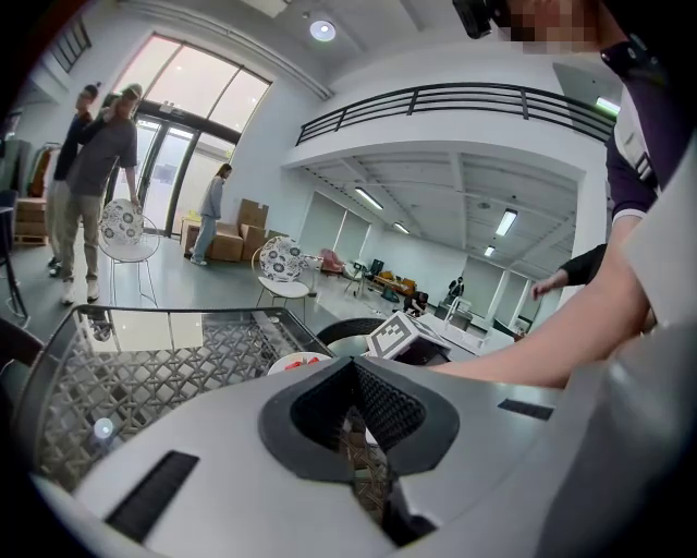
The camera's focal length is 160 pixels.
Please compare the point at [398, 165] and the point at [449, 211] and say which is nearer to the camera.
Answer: The point at [398, 165].
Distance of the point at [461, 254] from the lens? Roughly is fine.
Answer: 427 cm.
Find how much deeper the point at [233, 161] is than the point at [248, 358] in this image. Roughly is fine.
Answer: 198 cm.
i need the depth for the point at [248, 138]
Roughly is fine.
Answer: 223 cm.
